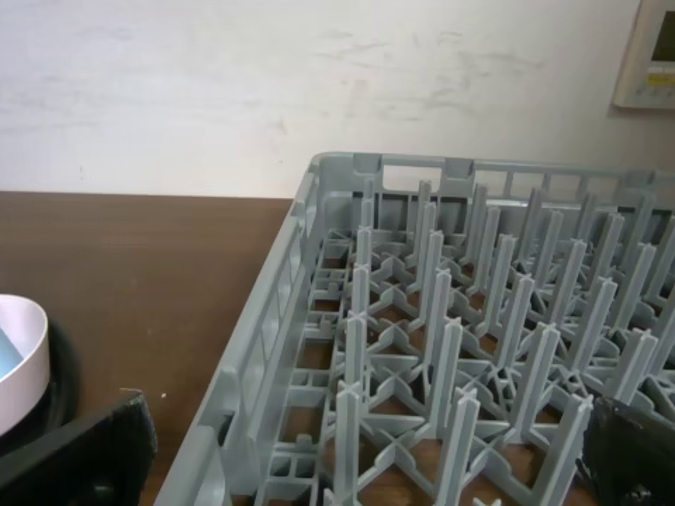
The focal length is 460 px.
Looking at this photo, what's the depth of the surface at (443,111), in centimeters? 57
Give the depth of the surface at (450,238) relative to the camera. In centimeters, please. 49
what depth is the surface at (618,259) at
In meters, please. 0.45
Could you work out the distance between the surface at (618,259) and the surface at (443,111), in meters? 0.27
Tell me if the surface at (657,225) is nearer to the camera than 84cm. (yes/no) yes
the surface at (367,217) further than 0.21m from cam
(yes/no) yes
